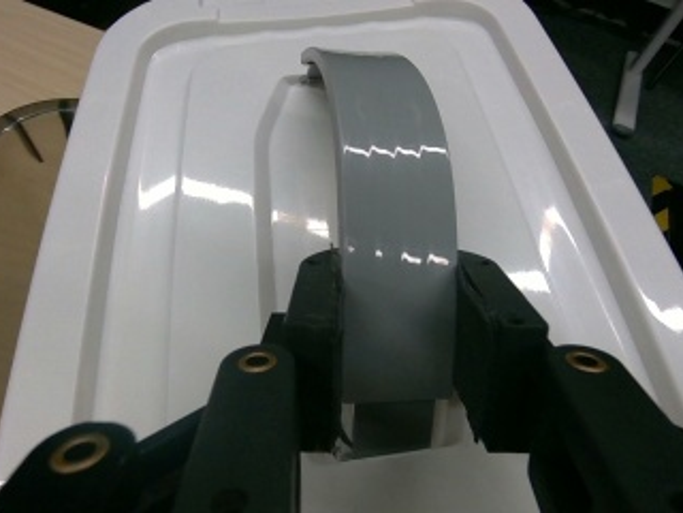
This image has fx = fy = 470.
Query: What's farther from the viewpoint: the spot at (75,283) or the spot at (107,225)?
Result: I think the spot at (107,225).
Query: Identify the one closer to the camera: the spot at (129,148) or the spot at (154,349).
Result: The spot at (154,349).
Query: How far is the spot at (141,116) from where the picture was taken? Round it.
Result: 19 centimetres, roughly.
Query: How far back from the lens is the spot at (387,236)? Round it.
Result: Maybe 9 centimetres.
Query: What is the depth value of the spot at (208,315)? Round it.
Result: That's 14 centimetres.
